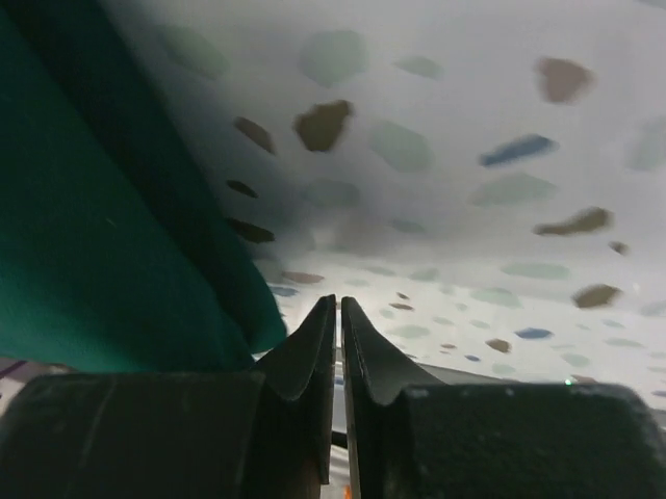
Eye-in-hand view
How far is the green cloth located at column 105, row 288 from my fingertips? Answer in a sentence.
The green cloth located at column 105, row 288 is 80 mm away.
